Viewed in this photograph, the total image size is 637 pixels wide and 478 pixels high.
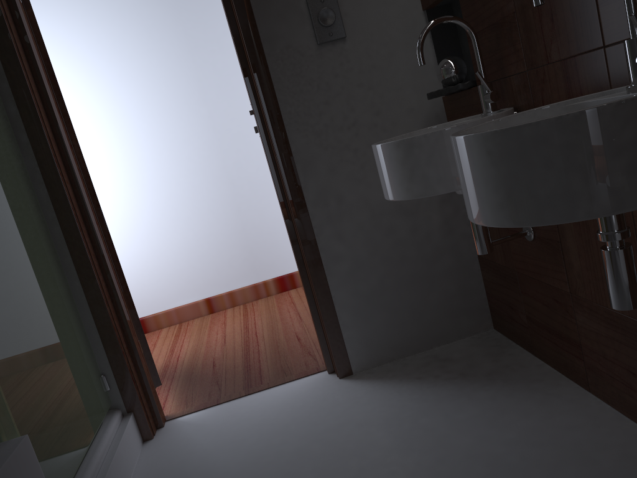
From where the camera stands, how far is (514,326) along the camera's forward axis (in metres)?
2.04

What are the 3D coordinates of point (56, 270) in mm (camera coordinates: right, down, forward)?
(-908, 109, 1909)

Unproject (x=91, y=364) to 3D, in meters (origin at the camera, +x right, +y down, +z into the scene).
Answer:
(-0.81, 0.45, 1.98)

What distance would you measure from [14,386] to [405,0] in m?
1.77

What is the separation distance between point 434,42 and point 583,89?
0.90 m

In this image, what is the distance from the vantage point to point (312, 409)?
2.00 metres

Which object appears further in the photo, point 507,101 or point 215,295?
point 215,295

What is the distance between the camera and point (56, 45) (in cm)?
332

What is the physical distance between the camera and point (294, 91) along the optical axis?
201 cm

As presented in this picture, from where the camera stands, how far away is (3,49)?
1.85 metres

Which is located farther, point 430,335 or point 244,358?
point 244,358

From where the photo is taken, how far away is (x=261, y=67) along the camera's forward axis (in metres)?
1.98

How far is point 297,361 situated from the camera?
97.0 inches

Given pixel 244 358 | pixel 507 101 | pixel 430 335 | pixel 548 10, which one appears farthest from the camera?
pixel 244 358

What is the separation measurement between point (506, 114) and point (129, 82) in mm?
2630

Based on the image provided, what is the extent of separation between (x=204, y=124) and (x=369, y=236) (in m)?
1.81

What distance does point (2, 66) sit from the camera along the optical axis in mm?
1857

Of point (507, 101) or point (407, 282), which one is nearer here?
point (507, 101)

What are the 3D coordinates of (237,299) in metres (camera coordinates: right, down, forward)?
(-0.54, 0.40, 3.67)

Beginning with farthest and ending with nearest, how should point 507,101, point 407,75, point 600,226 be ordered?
point 407,75
point 507,101
point 600,226

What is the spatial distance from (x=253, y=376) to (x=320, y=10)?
1523mm

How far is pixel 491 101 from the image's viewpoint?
5.19 ft

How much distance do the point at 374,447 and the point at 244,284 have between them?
7.07 feet
